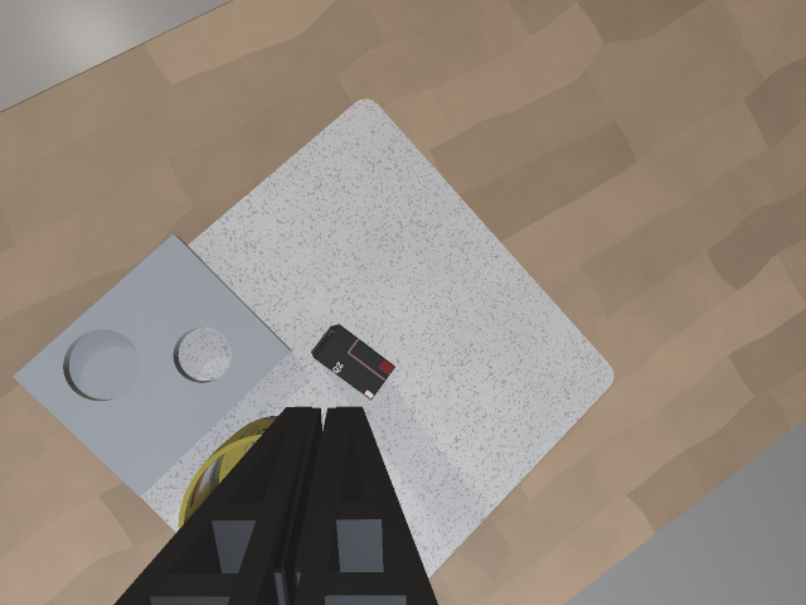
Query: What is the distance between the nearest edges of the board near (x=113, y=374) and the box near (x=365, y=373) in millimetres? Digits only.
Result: 15
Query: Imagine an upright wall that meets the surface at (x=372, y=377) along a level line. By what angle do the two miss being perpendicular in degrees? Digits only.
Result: 0
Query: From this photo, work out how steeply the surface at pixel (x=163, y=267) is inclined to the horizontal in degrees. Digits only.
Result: 0
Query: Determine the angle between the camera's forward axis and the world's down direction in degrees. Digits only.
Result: 10
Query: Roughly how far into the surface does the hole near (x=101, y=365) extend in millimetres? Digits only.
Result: 10
